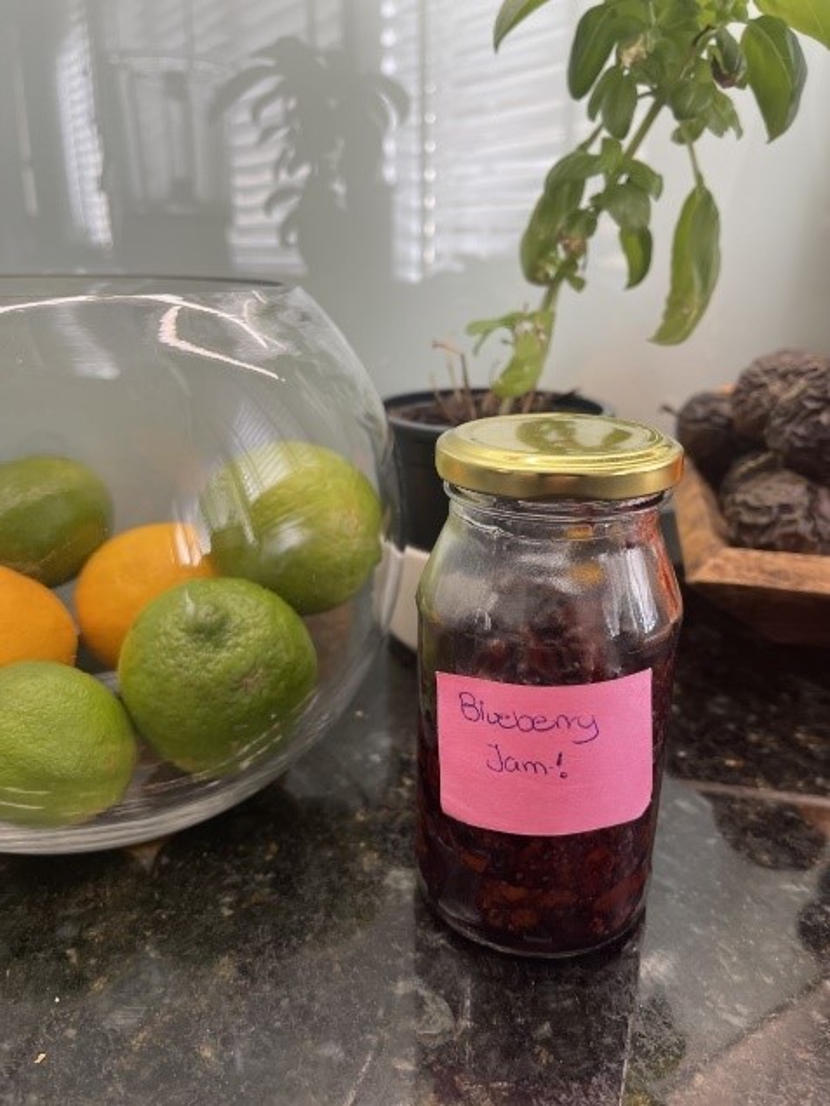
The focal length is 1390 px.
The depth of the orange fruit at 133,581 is 0.425 m.
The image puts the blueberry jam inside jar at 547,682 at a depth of 0.381 m.
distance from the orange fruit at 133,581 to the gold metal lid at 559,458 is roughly 0.145 m
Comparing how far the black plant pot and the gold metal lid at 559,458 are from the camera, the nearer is the gold metal lid.
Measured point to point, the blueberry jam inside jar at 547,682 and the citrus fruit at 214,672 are 0.099 m apart.
